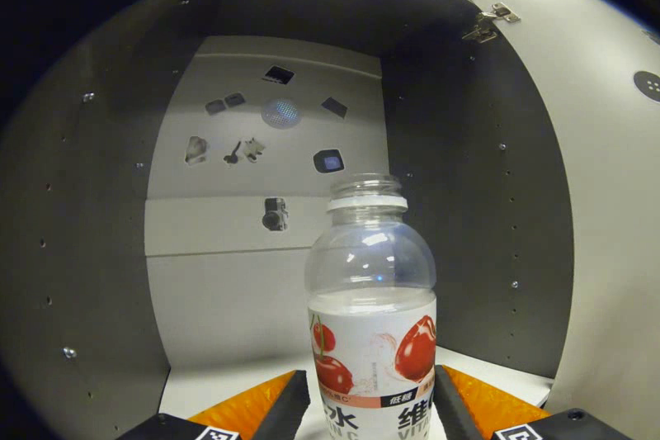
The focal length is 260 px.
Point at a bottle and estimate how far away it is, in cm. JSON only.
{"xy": [374, 340], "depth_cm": 10.1}
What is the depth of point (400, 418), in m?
0.105
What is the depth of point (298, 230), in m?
0.338
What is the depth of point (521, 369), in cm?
22.9
